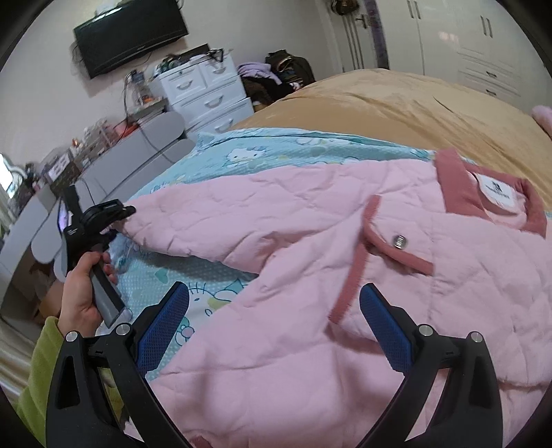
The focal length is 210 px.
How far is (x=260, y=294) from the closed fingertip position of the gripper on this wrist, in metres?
0.08

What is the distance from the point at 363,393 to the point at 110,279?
332 millimetres

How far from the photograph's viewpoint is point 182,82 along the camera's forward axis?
989 mm

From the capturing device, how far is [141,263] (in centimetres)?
30.9

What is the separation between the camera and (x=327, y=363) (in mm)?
145

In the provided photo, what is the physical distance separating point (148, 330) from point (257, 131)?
0.54 m

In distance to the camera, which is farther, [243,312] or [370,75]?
[370,75]

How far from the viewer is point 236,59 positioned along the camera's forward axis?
1464 mm

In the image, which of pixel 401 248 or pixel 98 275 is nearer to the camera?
pixel 401 248

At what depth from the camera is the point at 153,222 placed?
306 mm

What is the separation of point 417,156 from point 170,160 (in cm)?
119.2

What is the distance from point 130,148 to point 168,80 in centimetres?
47.3

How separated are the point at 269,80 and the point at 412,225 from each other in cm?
160.8

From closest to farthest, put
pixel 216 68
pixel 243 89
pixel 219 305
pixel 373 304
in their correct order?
pixel 373 304
pixel 219 305
pixel 216 68
pixel 243 89

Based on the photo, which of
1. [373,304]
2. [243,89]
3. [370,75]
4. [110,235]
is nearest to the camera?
[373,304]

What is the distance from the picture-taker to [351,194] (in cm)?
25.8

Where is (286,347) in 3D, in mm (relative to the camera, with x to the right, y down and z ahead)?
(10, 104, 161)

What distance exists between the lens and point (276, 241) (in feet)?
0.75

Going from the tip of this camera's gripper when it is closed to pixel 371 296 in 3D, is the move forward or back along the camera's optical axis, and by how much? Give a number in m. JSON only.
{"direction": "back", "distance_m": 0.034}

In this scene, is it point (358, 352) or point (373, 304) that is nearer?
point (373, 304)

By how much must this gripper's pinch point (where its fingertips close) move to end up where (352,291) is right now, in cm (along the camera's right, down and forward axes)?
(6.0, 1.5, 2.5)

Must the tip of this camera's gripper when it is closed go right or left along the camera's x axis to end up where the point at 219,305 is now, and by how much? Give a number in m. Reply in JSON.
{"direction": "left", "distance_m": 0.066}

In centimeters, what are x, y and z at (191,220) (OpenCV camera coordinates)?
(-11.9, -0.8, 28.9)

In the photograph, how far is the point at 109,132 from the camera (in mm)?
964

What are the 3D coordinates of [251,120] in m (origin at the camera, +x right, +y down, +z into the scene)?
(-0.077, -0.354, 0.645)

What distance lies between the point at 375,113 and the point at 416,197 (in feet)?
1.30

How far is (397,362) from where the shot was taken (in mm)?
61
